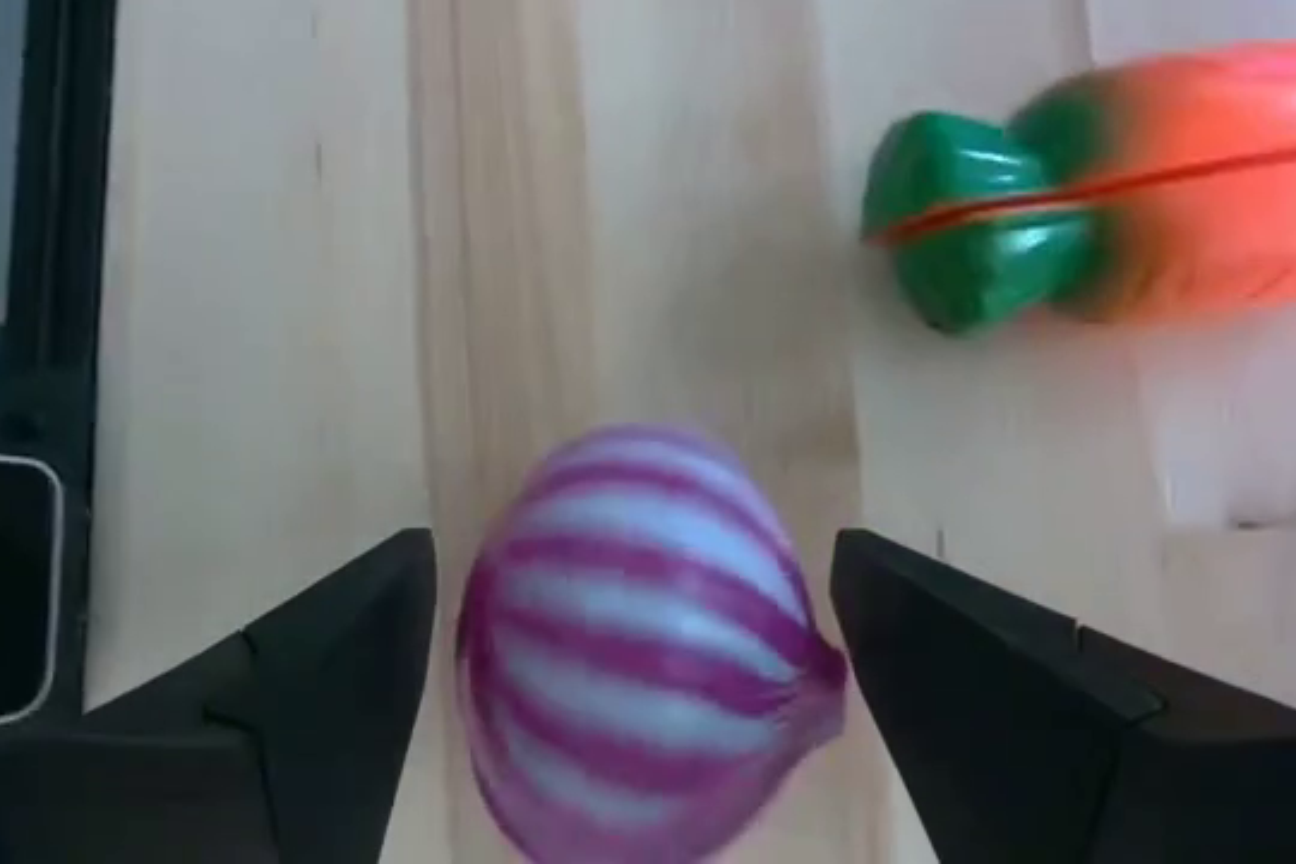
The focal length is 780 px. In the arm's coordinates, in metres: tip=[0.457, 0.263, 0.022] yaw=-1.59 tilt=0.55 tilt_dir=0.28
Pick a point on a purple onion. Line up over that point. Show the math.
Purple onion: at (637, 646)
Where the gripper would land: (657, 566)
Offset right in the picture ~ -0.001 m
Offset up in the picture ~ -0.009 m
Picture right, in the arm's axes = (cos(yaw), sin(yaw)) = (cos(-1.59), sin(-1.59)) = (-0.019, -1.000)
Picture up, in the arm's axes = (-sin(yaw), cos(yaw)) = (1.000, -0.019)
Move = offset right * picture right + offset up * picture up = -0.001 * (-0.019, -1.000) + (-0.009) * (1.000, -0.019) = (-0.009, 0.001) m
New position = tip + move = (0.457, 0.263) + (-0.009, 0.001) = (0.448, 0.264) m
Distance to move = sqrt((-0.009)**2 + 0.001**2) = 0.009 m
Lined up to begin with (within 0.02 m)? 0.009 < 0.02, so yes
